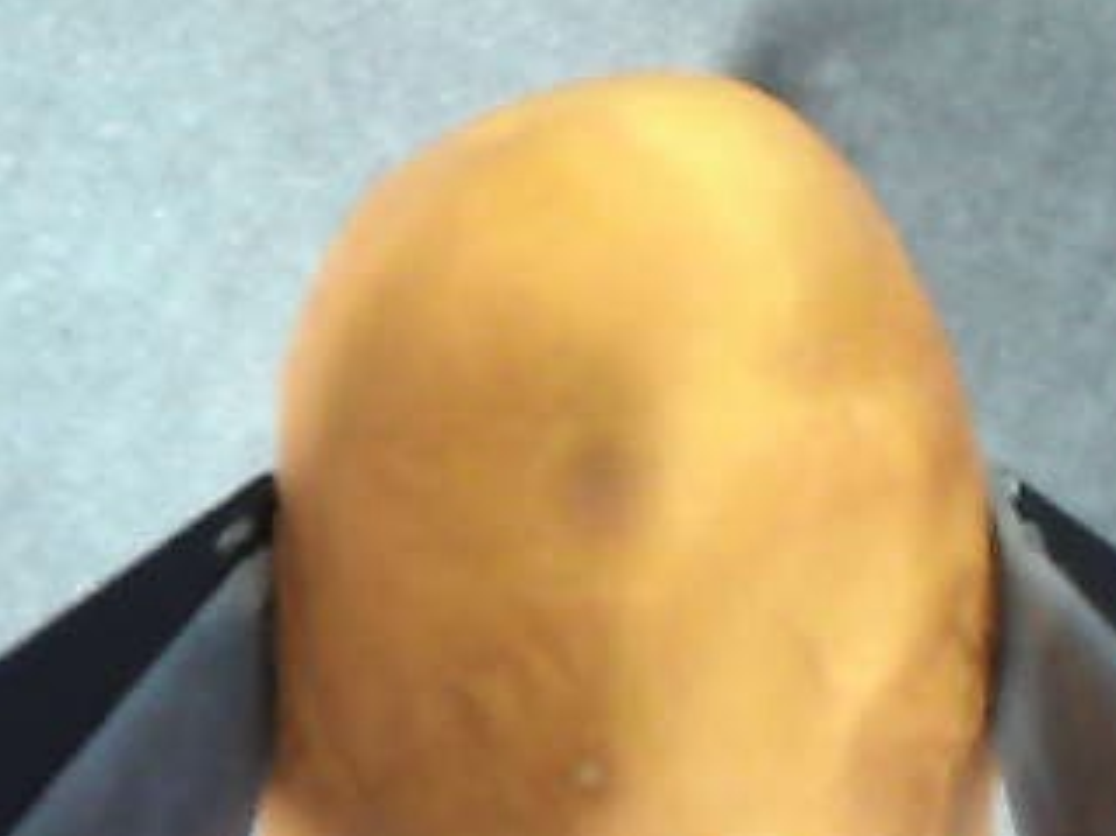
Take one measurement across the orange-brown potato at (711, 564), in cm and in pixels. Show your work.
True span ≈ 5.2 cm
Edges: (278, 564), (988, 564)
Span in the image = 988 - 278 = 710 px
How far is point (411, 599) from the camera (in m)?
0.105
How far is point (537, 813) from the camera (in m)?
0.098
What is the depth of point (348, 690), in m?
0.108
